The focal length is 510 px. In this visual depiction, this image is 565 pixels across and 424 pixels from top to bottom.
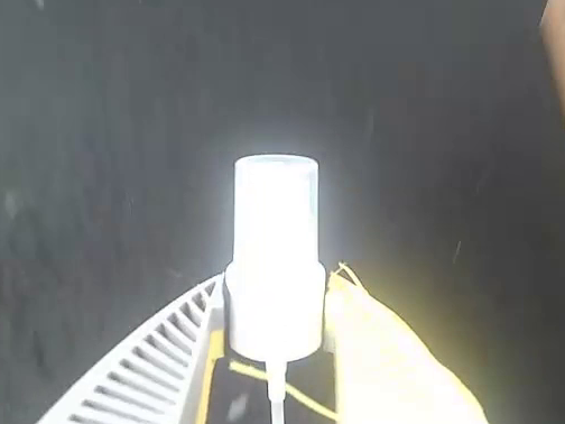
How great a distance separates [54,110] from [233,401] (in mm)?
214

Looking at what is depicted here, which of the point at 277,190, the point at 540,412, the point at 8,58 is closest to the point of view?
the point at 277,190

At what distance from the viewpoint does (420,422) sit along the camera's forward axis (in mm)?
82

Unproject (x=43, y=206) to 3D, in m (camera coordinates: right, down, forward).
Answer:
(-0.146, -0.003, 0.316)

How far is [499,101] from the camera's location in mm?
307

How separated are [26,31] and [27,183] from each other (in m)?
0.109

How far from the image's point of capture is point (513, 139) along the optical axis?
0.300m

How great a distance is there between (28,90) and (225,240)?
168 millimetres

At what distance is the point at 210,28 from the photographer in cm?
33.7

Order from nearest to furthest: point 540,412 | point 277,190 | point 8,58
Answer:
point 277,190 < point 540,412 < point 8,58

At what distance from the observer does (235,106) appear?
12.66 inches

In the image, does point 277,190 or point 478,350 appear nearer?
point 277,190

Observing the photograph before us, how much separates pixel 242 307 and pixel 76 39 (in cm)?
29.0

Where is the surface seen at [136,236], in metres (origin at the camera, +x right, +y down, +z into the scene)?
(-0.087, 0.014, 0.307)

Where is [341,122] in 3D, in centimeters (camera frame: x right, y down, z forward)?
(3.6, -5.5, 31.3)

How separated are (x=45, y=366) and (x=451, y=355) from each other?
0.742 ft

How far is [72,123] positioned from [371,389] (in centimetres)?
29.4

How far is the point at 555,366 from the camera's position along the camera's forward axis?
26.7cm

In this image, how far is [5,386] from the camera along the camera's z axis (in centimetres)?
29.1

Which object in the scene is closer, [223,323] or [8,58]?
[223,323]

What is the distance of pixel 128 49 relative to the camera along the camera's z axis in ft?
1.112

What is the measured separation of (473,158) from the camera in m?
0.300

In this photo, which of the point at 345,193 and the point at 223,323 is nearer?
the point at 223,323
